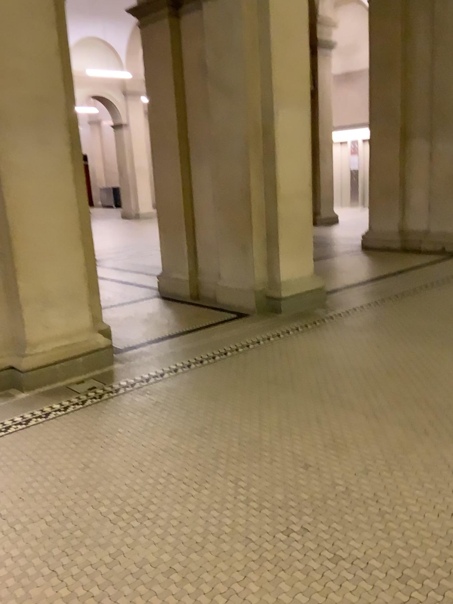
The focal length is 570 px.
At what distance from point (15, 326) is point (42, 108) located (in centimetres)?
153

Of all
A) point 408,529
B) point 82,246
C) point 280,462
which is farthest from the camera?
point 82,246

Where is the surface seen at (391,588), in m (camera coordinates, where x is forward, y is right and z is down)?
(1.92, 0.56, 0.97)

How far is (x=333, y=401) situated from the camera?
3.46 m

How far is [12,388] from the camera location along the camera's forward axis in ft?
12.9

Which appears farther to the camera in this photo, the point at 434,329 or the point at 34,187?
the point at 434,329

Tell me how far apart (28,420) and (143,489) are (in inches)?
46.8

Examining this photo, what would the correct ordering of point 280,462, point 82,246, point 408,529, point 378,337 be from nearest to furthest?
point 408,529 → point 280,462 → point 82,246 → point 378,337

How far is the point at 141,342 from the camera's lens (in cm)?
484

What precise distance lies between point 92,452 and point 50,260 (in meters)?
1.62

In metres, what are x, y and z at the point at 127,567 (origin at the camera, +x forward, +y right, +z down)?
(2.11, -0.36, 0.98)

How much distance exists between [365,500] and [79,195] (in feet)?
9.85

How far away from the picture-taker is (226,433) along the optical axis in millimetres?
3139

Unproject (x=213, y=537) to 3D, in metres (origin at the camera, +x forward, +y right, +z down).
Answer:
(2.24, -0.05, 0.93)

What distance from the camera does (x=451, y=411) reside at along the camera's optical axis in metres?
3.22

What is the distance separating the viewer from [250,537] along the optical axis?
2226mm

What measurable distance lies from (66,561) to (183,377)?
192cm

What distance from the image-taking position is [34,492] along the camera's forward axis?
8.70ft

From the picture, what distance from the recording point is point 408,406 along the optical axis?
3323mm

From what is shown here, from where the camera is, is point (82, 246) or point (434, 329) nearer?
point (82, 246)

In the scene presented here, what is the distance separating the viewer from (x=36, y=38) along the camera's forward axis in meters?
3.76

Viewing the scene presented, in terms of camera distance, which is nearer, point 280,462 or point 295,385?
point 280,462

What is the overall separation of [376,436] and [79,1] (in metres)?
3.71
